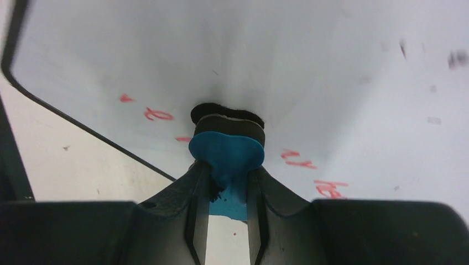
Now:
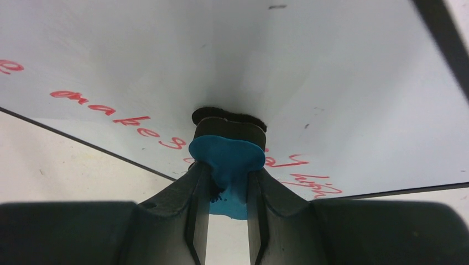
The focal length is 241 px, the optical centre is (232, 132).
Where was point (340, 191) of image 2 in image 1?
hidden
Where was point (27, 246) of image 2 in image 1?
on the gripper
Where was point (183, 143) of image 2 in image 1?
hidden
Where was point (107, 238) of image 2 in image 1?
on the gripper
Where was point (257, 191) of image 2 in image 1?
on the gripper
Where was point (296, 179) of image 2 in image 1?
hidden
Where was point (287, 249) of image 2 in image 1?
on the gripper
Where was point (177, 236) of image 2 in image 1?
on the gripper
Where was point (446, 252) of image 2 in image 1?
on the gripper
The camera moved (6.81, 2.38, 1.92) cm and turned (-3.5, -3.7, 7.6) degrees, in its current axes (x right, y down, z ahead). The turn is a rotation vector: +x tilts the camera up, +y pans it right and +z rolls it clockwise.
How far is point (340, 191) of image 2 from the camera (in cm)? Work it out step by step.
Match in image 1: hidden, so can't triangulate
Estimated depth ~ 20.0 cm
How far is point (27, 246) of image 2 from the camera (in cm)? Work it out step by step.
Match in image 1: it moves with the camera, so can't triangulate
Estimated depth ~ 2.9 cm
